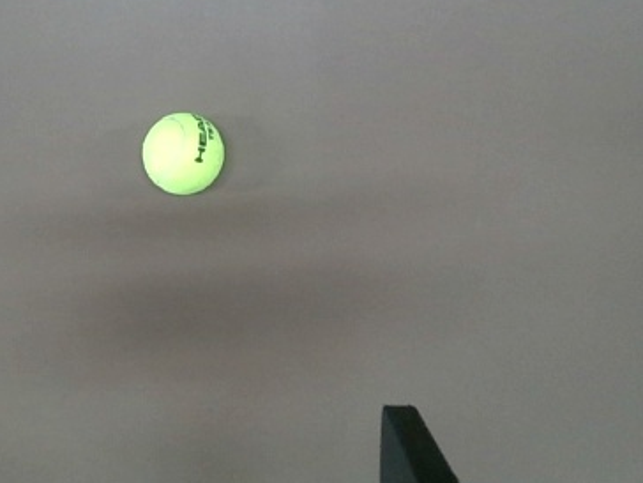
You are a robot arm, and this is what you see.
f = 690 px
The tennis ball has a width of 6.4 cm.
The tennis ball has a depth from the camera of 53.2 cm.
